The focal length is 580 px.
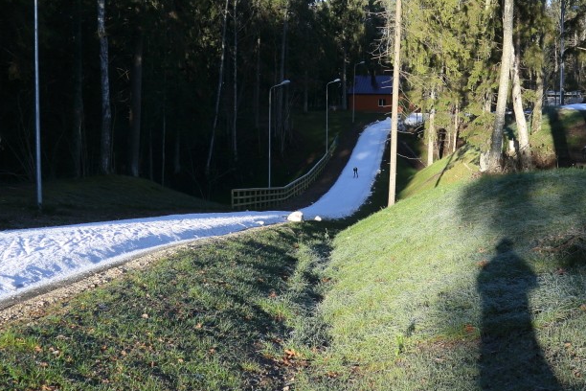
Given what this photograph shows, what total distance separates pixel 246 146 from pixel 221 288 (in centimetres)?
4448

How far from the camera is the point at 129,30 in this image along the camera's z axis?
3101 centimetres

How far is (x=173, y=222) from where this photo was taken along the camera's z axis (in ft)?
54.3

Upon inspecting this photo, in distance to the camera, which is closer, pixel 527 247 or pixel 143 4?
pixel 527 247

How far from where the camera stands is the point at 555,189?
1079 cm

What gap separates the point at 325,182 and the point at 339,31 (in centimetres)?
3360

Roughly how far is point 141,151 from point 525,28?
29.4 m

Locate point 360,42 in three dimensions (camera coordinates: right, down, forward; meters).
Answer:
(8.58, -19.40, 72.67)

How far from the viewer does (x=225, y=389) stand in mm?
5764

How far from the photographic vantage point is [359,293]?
8.79m

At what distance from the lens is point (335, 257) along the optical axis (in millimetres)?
13193

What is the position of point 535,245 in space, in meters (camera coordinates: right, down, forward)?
(3.36, 0.69, 7.95)

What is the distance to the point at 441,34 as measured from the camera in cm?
3005

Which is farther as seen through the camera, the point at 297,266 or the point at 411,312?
the point at 297,266

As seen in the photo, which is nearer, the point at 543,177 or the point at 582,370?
the point at 582,370

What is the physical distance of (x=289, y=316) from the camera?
8315 mm

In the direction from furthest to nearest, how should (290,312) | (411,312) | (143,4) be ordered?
(143,4) → (290,312) → (411,312)

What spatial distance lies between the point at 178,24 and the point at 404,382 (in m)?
30.2

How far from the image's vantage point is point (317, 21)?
196ft

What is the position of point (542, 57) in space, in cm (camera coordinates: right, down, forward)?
(1153, -635, 2635)

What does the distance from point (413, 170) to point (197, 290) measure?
132ft

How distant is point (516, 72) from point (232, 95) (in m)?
32.5

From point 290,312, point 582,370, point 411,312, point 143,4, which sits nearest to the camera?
point 582,370
